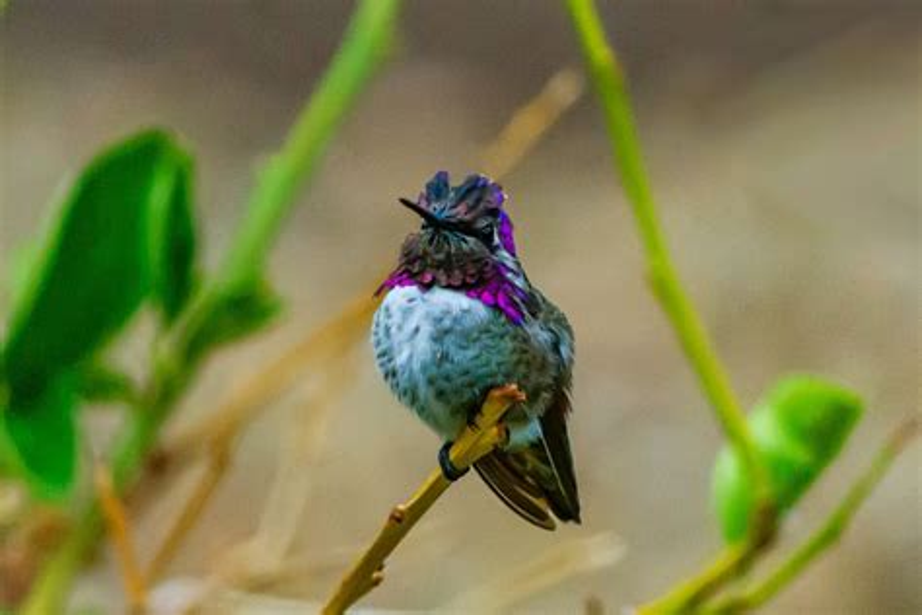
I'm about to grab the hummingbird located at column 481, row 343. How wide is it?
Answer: Looks like 1.3 inches.
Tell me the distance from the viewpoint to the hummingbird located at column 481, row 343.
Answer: Estimated at 17.4 inches.
